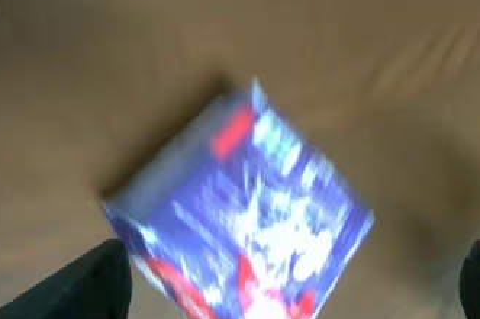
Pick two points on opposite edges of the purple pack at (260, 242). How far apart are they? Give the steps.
Actual size ≈ 12.6 cm
Endpoints: (169, 145), (320, 306)
Size in the image = √((320 − 169)² + (306 − 145)²) = 221 px
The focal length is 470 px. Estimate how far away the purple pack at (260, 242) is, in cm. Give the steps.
Distance from the camera = focal length × actual size ÷ size in the image = 470 × 12.6 ÷ 221 = 26.8 cm
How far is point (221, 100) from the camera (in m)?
0.335
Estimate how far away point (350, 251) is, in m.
0.292
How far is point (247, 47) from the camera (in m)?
0.358
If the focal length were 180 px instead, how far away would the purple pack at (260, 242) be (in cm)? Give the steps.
Distance from the camera = focal length × actual size ÷ size in the image = 180 × 12.6 ÷ 221 = 10.3 cm
